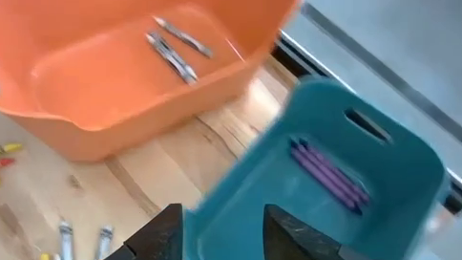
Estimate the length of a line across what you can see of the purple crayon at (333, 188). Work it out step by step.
Physical size ≈ 9.3 cm
Opposite edges: (291, 148), (360, 214)
Apparent size = √((360 - 291)² + (214 - 148)²) = 95 px
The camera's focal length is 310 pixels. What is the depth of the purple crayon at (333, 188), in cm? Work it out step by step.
Depth = focal length × physical size / apparent size = 310 × 9.3 / 95 = 30.3 cm
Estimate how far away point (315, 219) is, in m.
0.300
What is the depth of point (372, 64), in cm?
151.1
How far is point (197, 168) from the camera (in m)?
0.320
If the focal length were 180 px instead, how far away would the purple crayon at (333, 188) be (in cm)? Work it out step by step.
Depth = focal length × physical size / apparent size = 180 × 9.3 / 95 = 17.6 cm
